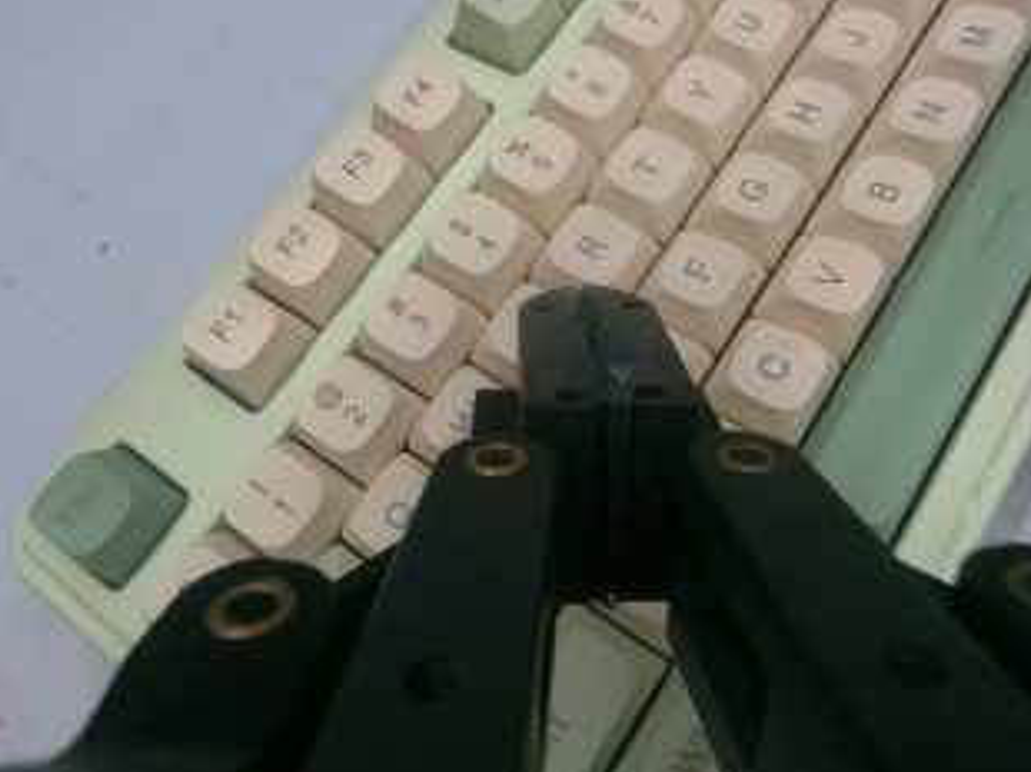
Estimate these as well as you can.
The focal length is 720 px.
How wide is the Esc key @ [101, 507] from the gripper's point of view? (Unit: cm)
2
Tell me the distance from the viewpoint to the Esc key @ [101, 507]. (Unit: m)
0.12
